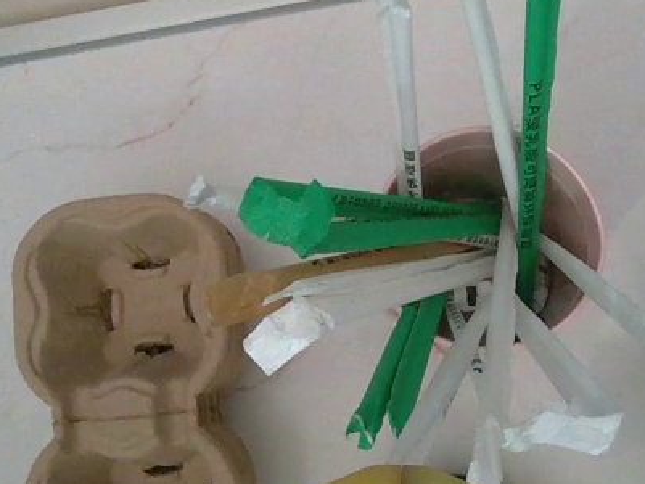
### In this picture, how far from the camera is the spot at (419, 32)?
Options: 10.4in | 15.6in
15.6in

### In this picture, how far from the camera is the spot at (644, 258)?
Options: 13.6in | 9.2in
13.6in

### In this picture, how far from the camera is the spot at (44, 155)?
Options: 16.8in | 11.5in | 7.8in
16.8in

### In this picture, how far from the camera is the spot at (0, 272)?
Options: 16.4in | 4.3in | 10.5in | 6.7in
16.4in

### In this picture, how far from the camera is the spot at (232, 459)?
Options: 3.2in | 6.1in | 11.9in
11.9in

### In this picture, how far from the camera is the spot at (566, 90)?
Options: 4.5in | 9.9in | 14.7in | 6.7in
14.7in

